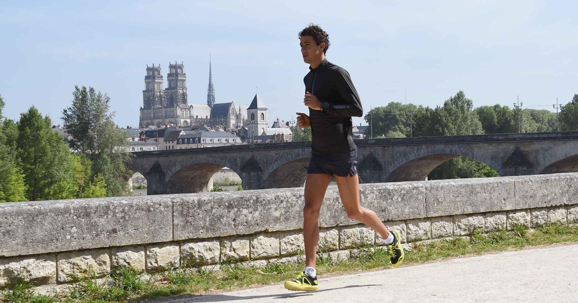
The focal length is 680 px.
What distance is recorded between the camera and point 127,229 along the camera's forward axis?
14.4 feet

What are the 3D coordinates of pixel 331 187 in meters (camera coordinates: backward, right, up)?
(-5.39, 0.33, -0.29)

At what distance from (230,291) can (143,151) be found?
60429 mm

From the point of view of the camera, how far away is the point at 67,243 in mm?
4162

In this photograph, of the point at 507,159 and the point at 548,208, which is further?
the point at 507,159

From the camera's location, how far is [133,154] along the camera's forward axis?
208 feet

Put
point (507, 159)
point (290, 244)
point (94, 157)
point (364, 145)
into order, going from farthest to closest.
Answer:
1. point (94, 157)
2. point (364, 145)
3. point (507, 159)
4. point (290, 244)

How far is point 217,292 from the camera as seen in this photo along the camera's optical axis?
424cm

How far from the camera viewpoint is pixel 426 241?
569 cm

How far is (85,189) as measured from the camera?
50.8 m

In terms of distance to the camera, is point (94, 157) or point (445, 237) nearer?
point (445, 237)

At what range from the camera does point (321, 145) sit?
4.14 metres

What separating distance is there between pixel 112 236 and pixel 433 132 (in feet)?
228

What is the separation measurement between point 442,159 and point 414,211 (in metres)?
45.1

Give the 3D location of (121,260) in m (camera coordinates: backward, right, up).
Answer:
(-4.39, -1.08, -0.70)

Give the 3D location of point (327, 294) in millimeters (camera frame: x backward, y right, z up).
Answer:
(-3987, 226, -840)

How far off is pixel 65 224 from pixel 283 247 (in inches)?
63.5

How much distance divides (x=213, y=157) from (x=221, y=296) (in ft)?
182

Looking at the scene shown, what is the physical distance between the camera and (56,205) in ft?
13.6

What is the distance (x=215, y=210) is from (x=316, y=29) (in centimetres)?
144

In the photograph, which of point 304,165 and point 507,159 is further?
point 304,165

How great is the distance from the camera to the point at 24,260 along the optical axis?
405 centimetres

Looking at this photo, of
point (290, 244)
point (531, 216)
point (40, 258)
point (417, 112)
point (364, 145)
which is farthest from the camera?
point (417, 112)
